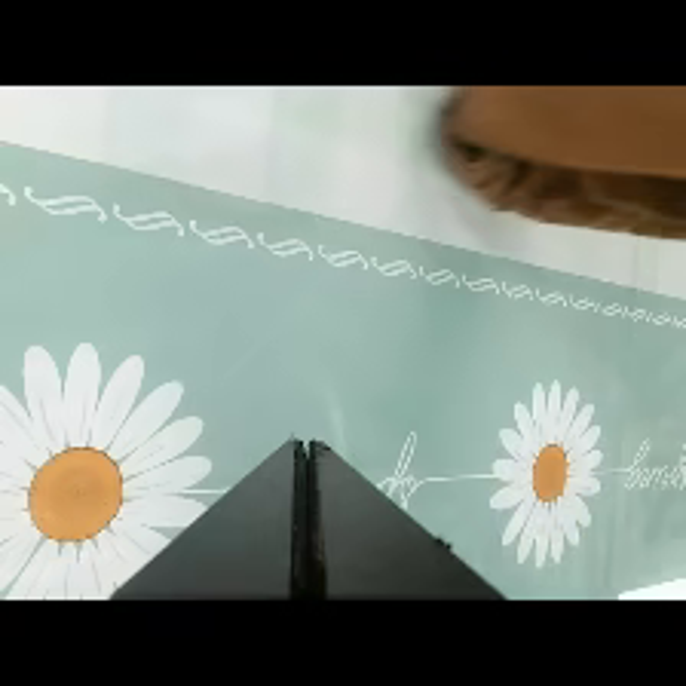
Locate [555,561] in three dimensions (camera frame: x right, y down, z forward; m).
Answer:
(0.157, 0.138, 0.488)

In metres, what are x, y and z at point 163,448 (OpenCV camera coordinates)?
(-0.066, 0.040, 0.313)

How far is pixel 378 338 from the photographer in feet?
1.256

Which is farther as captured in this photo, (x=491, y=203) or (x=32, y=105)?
(x=491, y=203)

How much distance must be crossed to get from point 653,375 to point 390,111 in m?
0.304

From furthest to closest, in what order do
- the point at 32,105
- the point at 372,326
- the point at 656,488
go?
the point at 656,488 > the point at 372,326 > the point at 32,105

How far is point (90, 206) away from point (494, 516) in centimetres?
29.8

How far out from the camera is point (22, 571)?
280mm

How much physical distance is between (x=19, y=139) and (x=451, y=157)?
9.06 inches

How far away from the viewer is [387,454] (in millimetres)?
392

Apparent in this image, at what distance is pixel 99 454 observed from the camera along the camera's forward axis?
296 millimetres

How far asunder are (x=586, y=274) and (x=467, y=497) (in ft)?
0.573

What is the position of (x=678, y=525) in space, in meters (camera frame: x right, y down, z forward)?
(0.284, 0.135, 0.582)

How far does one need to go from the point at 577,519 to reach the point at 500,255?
19.4 centimetres

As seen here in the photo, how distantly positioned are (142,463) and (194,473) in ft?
0.083

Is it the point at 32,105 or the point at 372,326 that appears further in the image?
the point at 372,326

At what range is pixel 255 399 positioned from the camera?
0.340m

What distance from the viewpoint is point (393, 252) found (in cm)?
38.6

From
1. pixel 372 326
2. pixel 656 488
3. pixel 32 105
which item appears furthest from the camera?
pixel 656 488

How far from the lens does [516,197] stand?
413 millimetres

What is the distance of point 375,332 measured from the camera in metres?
0.381

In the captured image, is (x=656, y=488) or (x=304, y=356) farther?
(x=656, y=488)

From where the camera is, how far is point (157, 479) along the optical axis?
12.28 inches
